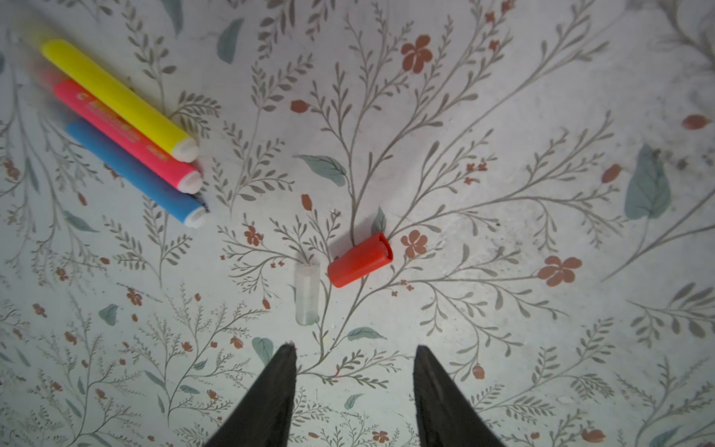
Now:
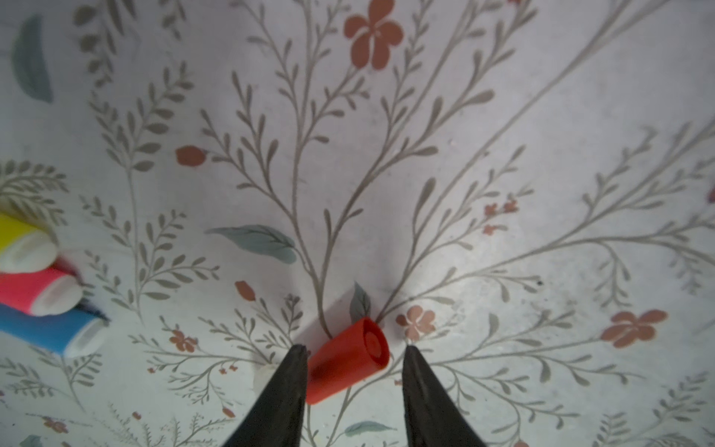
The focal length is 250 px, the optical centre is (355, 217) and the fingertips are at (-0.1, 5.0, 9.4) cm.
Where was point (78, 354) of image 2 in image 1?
[181, 232]
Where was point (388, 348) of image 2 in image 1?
[392, 259]
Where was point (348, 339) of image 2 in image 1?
[366, 247]
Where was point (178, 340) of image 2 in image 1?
[250, 234]
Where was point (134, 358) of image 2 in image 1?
[214, 245]
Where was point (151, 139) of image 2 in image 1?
[279, 92]
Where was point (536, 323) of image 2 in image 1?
[494, 256]
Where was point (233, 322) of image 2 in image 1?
[291, 225]
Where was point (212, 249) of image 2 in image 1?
[294, 168]
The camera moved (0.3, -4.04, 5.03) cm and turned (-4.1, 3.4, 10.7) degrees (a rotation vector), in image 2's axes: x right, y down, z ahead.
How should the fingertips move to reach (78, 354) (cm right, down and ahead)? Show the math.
In image 1: (181, 232)
Lens distortion: small
Corrected for the turn = (181, 232) rotated by (4.1, -3.4, -10.7) degrees = (164, 249)
Shift in y = 249 − 354 = -105 px
Pixels from centre = 249 − 217 = 32 px
Depth = (focal length × move down − pixels from centre × move ahead) ÷ shift = (250 × (-4.04) − 32 × 5.03) ÷ (-105) = (-1010 − 160.96) ÷ (-105) = -1170.96 ÷ (-105) = 11.2 cm
Right of the camera ≈ -12.4 cm
Down from the camera ≈ 5.8 cm
Offset = (right, down, depth) − fingertips = (-12.4, 5.8, 11.2) − (-0.1, 5.0, 9.4) = (-12.3, 0.8, 1.8) cm
Would the fingertips close on that exact spot? no
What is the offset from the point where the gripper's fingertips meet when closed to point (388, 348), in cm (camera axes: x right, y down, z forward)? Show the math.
In image 1: (392, 259)
Lens distortion: small
Corrected for the turn = (392, 259) rotated by (4.1, -3.4, -10.7) degrees = (382, 235)
Shift in y = 235 − 348 = -113 px
Pixels from centre = 235 − 217 = 18 px
Depth = (focal length × move down − pixels from centre × move ahead) ÷ shift = (250 × (-4.04) − 18 × 5.03) ÷ (-113) = (-1010 − 90.54) ÷ (-113) = -1100.54 ÷ (-113) = 9.7 cm
Right of the camera ≈ 1.3 cm
Down from the camera ≈ 4.8 cm
Offset = (right, down, depth) − fingertips = (1.3, 4.8, 9.7) − (-0.1, 5.0, 9.4) = (1.4, -0.2, 0.3) cm
Would the fingertips close on that exact spot? yes
